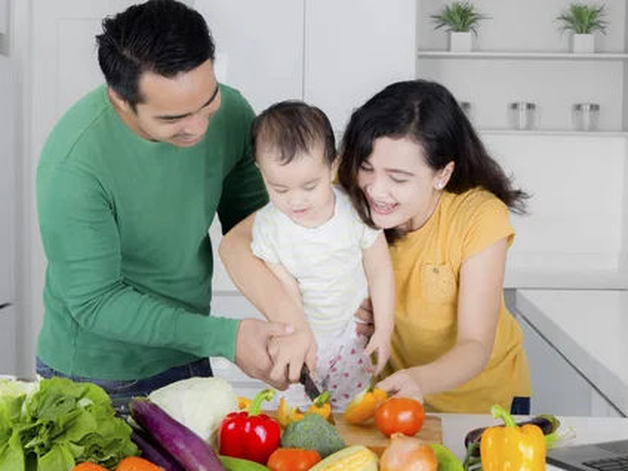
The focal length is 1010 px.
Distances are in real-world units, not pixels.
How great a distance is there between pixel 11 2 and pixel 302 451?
4198 millimetres

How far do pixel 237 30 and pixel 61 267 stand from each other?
2.85 metres

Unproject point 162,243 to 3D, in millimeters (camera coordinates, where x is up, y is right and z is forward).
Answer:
(-16, -302, 2018)

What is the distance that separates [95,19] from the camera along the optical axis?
198 inches

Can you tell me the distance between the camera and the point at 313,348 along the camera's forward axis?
1851 mm

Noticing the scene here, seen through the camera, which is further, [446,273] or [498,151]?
[498,151]

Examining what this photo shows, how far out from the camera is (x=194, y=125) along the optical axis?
1.76 meters

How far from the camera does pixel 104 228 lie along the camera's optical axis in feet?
6.16

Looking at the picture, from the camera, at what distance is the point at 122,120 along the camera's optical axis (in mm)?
1925

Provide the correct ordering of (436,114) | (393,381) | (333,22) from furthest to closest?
(333,22), (436,114), (393,381)

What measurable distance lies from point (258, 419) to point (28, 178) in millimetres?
3983

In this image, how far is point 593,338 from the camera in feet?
9.25

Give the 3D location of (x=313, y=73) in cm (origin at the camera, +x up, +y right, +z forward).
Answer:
(74, 0, 460)

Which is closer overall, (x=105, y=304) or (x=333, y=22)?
(x=105, y=304)

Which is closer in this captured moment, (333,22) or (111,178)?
(111,178)

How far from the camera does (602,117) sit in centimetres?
505

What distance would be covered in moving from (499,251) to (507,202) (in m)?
0.19

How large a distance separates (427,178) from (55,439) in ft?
3.15

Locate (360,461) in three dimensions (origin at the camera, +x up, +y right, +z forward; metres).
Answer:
(-0.29, 0.06, 1.29)

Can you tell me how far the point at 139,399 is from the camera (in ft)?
4.71

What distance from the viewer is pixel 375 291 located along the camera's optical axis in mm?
2091

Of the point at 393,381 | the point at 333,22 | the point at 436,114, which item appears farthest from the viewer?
the point at 333,22

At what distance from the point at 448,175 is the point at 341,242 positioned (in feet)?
0.86
